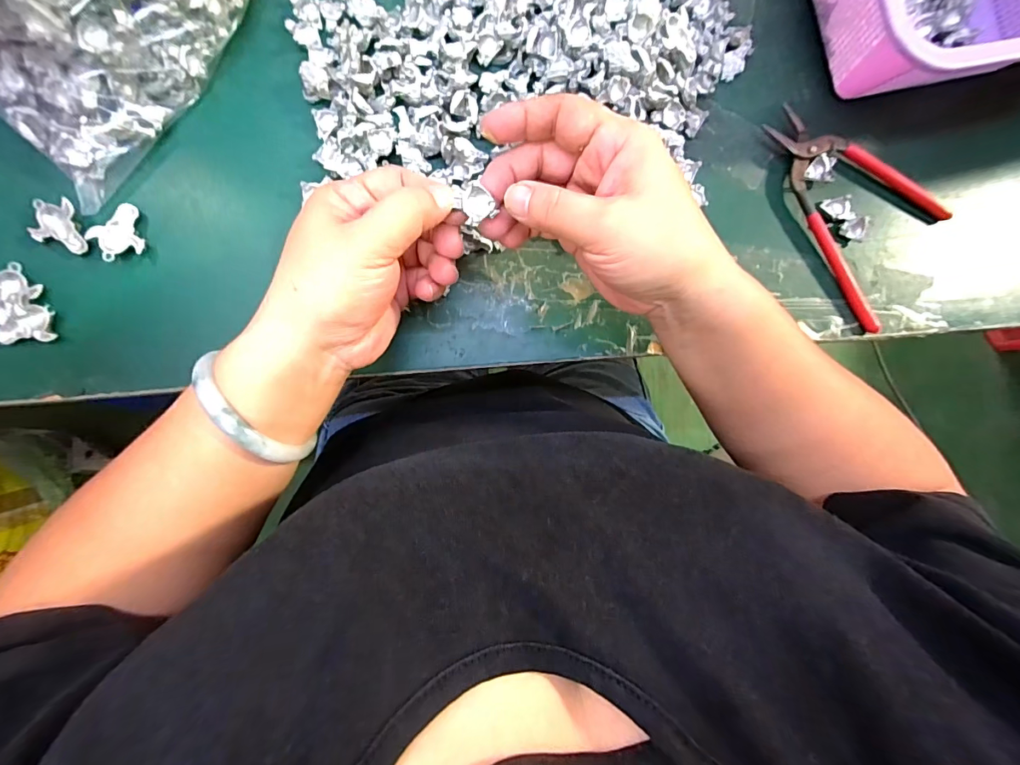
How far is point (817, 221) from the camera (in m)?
0.306
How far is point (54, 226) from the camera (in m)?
0.257
